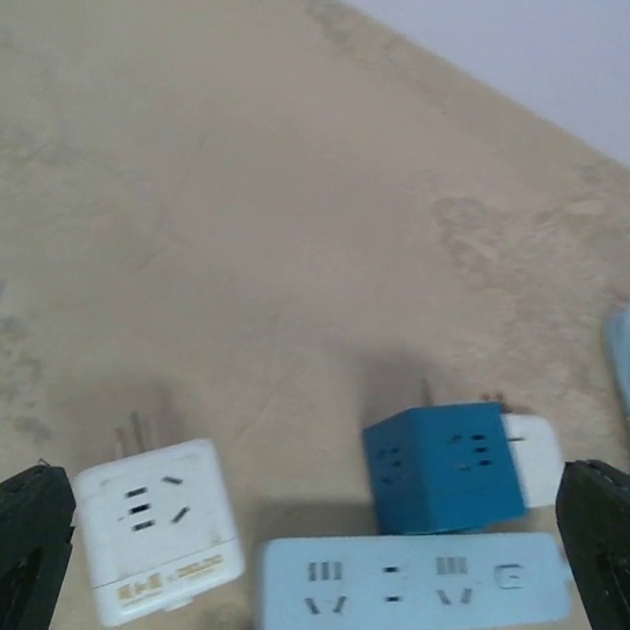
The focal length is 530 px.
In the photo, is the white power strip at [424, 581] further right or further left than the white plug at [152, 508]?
Right
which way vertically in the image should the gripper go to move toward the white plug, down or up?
Down
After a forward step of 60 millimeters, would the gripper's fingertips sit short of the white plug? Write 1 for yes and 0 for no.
1
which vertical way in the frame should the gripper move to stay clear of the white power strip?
Up
